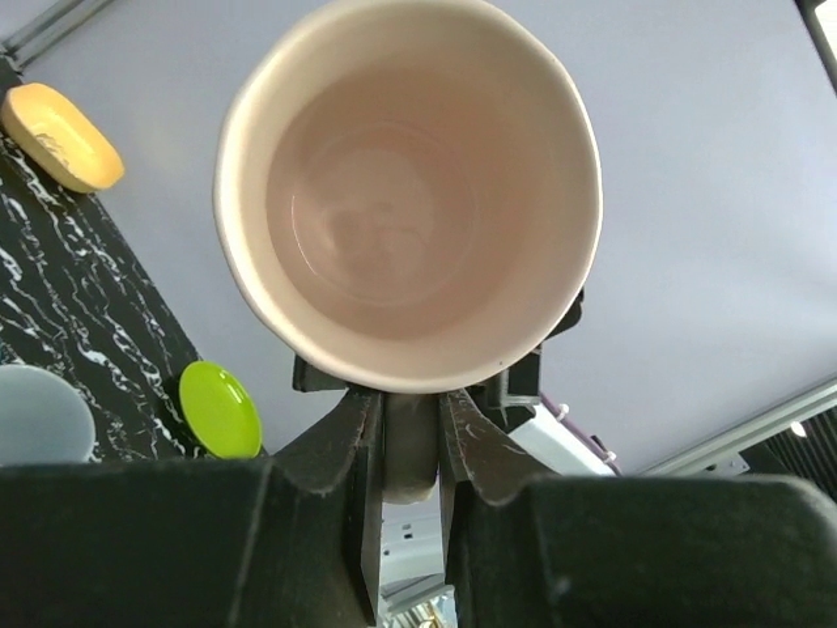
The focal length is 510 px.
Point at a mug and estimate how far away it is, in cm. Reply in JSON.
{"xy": [408, 179], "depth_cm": 14.6}
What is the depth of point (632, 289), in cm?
74.7
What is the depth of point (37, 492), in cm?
3.2
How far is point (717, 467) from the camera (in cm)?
83.0
